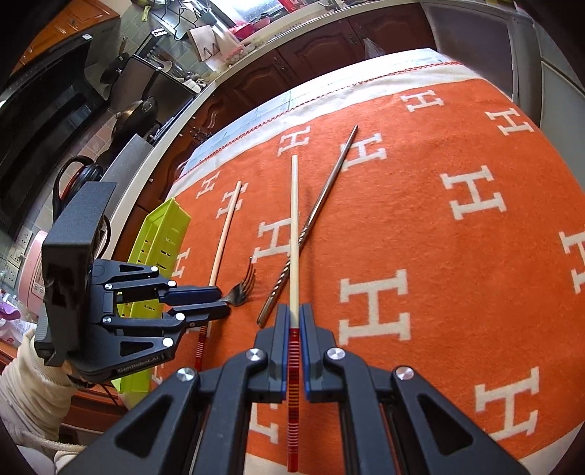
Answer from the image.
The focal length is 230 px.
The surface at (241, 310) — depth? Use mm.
189
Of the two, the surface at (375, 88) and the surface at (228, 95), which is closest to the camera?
surface at (375, 88)
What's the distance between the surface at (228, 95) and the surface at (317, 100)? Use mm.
927
